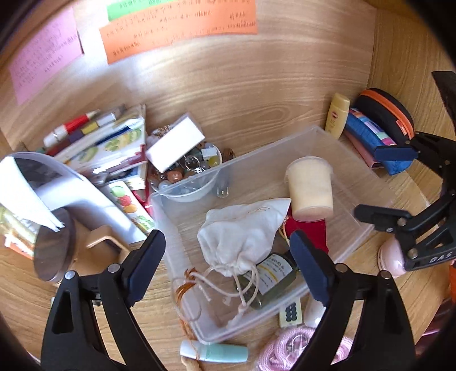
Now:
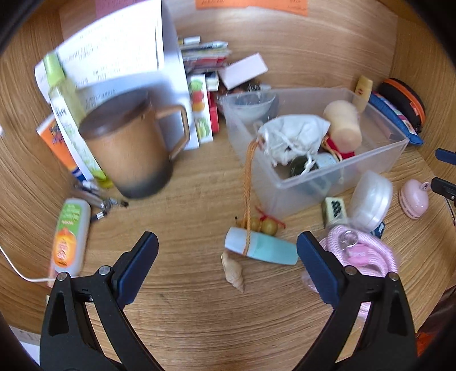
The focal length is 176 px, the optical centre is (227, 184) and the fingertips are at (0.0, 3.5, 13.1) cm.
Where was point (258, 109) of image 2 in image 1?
[200, 191]
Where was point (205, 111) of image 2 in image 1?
[139, 210]
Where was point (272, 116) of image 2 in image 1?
[222, 186]
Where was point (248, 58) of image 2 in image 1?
[178, 124]
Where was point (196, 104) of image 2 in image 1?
[127, 207]
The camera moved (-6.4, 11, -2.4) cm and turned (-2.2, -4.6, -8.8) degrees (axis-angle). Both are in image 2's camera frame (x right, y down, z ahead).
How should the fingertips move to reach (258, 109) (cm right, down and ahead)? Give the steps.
Match in image 1: (200, 191)
Lens distortion: too large to triangulate
Estimated depth ≈ 24.5 cm
Right of the camera ≈ 4.6 cm
Down from the camera ≈ -11.4 cm
From the fingertips = (right, down, depth) - fingertips = (4.6, -11.4, 24.5) - (0.0, 3.5, 13.1) = (4.6, -14.9, 11.4) cm
Between the fingers? no
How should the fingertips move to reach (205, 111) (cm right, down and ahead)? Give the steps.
Match in image 1: (139, 210)
Lens distortion: too large to triangulate
Estimated depth ≈ 22.7 cm
Right of the camera ≈ -3.2 cm
Down from the camera ≈ -10.2 cm
From the fingertips = (right, down, depth) - fingertips = (-3.2, -10.2, 22.7) - (0.0, 3.5, 13.1) = (-3.2, -13.7, 9.6) cm
Between the fingers? no
